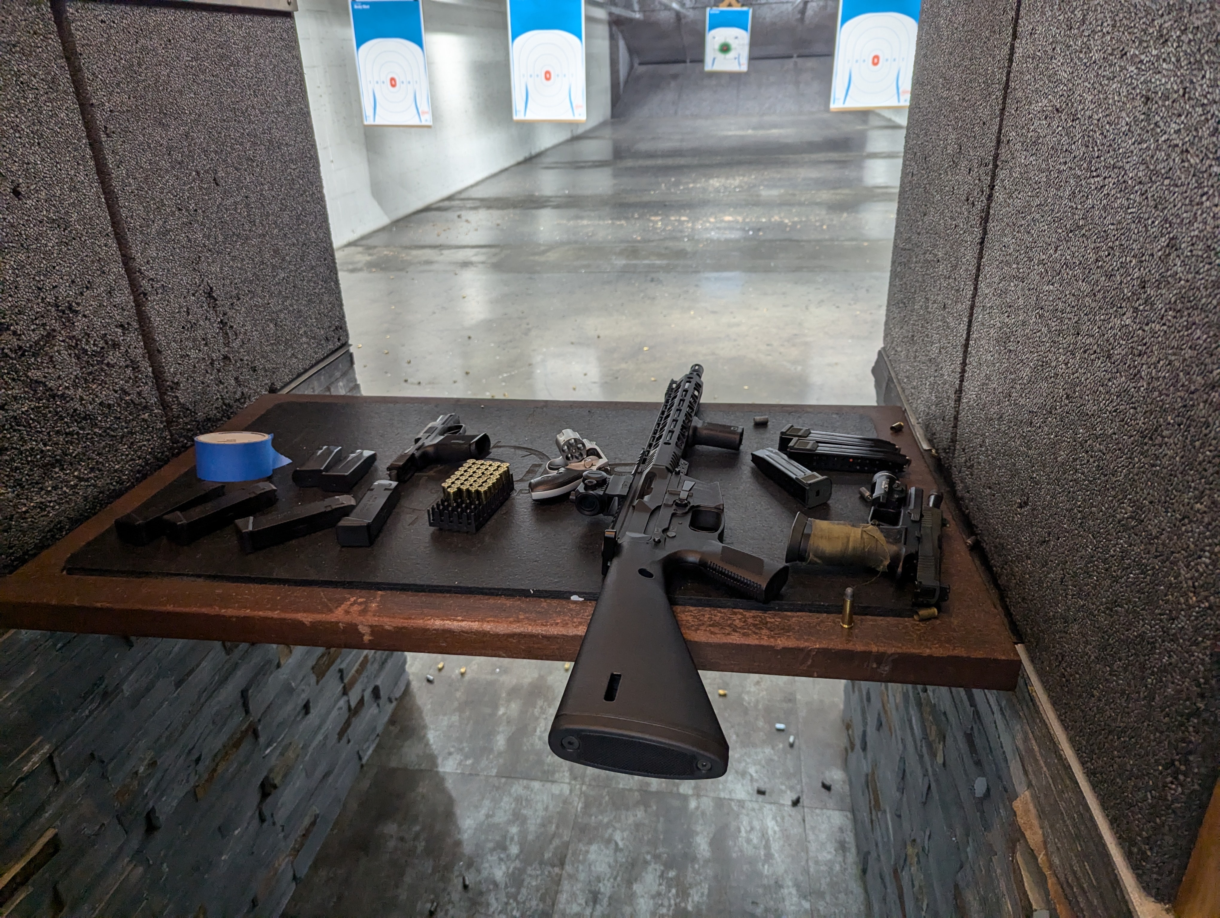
Input: How much more remote from the camera is the blue painter's tape roll at [236, 456] than the pistol grip at [743, 571]?
Output: 243 mm
Input: What depth does the camera see the spot at pixel [823, 556] at?
Output: 969 mm
Input: What's the camera's distance to the spot at pixel [214, 82]?
Output: 1329 mm
